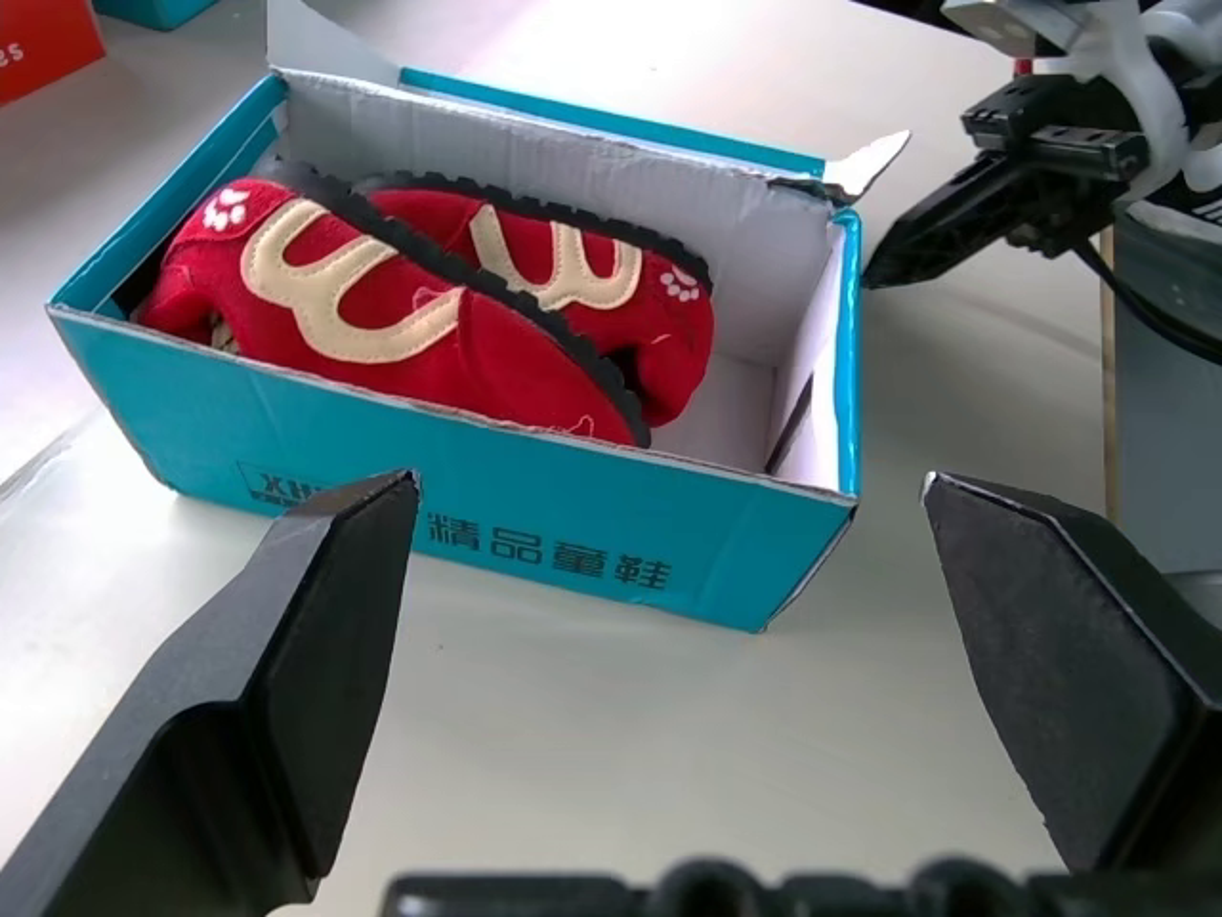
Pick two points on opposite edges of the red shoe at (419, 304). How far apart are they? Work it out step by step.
Real size ≈ 12.4 cm
Endpoints: (178, 231), (609, 363)
Apparent size = sqrt((609 - 178)^2 + (363 - 231)^2) = 451 px
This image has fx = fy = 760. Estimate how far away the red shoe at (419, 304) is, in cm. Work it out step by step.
Depth = focal length * real size / apparent size = 760 * 12.4 / 451 = 20.9 cm
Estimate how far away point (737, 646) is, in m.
0.240
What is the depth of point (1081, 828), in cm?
7.2
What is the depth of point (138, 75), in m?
0.360
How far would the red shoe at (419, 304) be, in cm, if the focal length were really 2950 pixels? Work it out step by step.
Depth = focal length * real size / apparent size = 2950 * 12.4 / 451 = 81.1 cm
